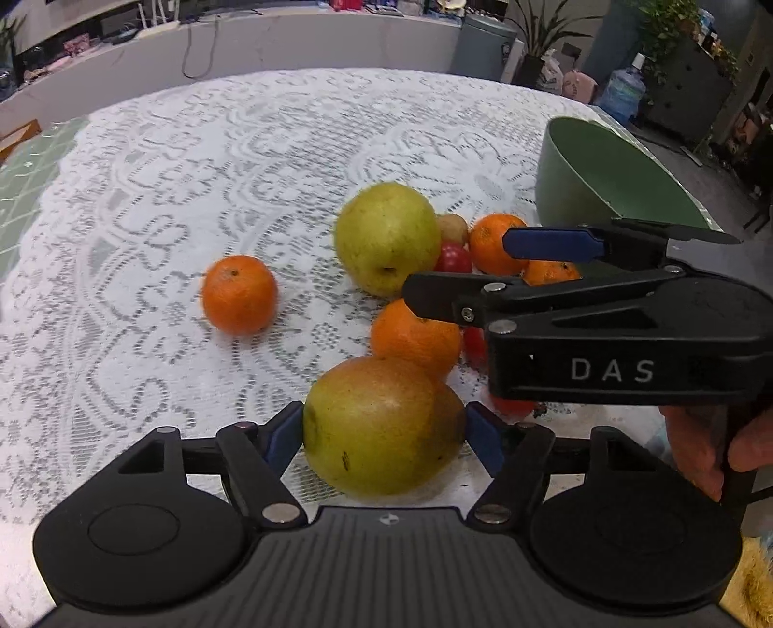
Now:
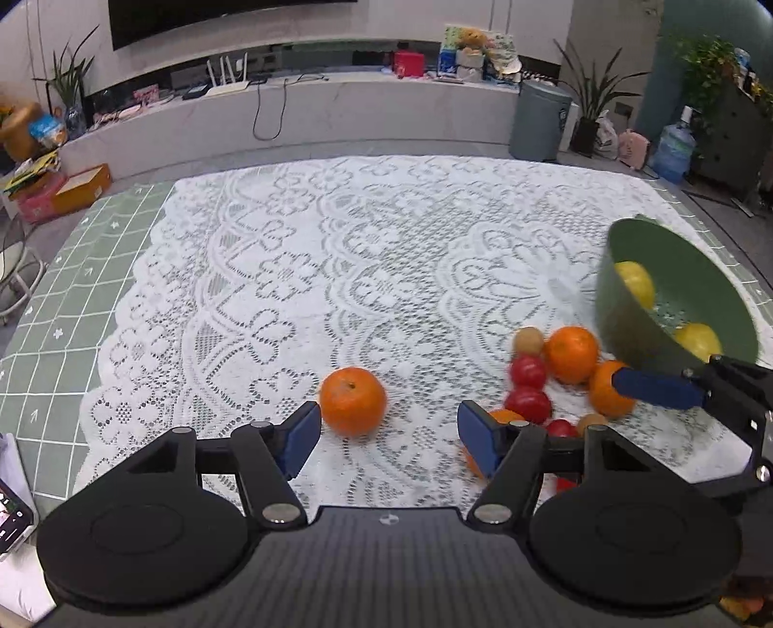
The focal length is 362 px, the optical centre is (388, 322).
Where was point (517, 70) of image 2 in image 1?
[461, 6]
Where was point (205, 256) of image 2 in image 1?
[108, 175]
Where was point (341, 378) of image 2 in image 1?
[224, 267]
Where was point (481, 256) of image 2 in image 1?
[400, 152]
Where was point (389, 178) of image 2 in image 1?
[306, 87]
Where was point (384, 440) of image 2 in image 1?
[278, 341]
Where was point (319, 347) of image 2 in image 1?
[213, 246]
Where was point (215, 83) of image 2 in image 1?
[146, 26]
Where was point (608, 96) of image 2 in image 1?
[556, 35]
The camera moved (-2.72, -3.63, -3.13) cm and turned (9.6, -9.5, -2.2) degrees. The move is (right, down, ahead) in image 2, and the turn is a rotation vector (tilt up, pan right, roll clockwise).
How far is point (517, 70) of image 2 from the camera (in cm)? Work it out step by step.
In image 1: (461, 6)
Lens distortion: too large to triangulate
Depth by eye ~ 145.9 cm
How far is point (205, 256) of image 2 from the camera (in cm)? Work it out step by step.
In image 1: (108, 175)
Lens distortion: too large to triangulate
Depth by eye ~ 34.5 cm
